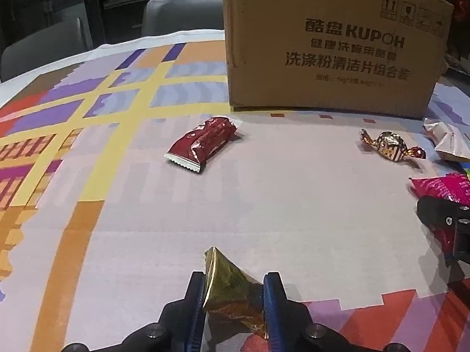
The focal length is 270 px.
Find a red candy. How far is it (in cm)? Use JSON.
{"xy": [190, 152], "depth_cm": 19.4}
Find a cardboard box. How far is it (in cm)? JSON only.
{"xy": [315, 34], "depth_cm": 19.2}
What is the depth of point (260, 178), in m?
0.191
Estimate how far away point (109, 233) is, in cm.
16.3
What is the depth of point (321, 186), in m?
0.185
